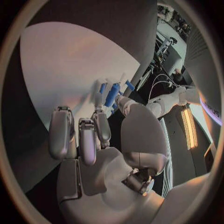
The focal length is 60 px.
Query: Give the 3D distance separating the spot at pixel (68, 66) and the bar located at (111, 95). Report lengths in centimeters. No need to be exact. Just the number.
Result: 12
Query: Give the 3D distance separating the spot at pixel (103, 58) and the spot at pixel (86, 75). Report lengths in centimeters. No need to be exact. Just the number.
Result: 4
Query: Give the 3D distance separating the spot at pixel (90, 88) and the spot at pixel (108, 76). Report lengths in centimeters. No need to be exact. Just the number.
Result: 5
